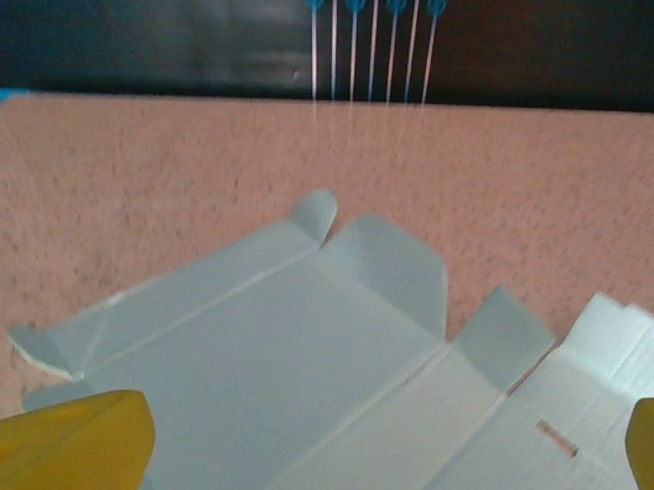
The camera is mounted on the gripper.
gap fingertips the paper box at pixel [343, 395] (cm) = 14.1
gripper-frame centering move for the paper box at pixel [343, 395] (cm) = left: 2.1 / down: 9.4
